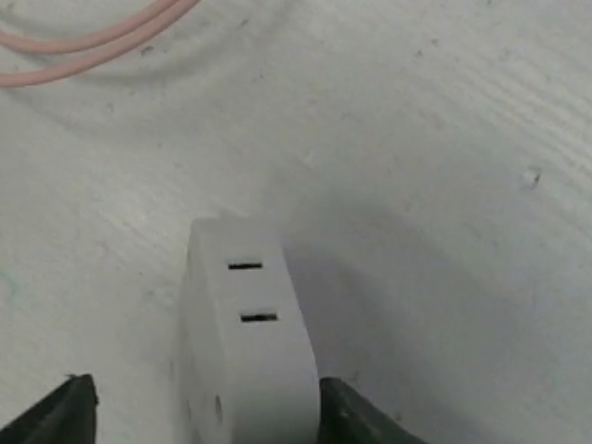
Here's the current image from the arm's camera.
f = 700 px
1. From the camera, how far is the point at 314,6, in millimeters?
178
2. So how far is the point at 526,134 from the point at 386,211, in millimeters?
35
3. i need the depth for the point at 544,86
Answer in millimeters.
167
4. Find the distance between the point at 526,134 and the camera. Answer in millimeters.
169
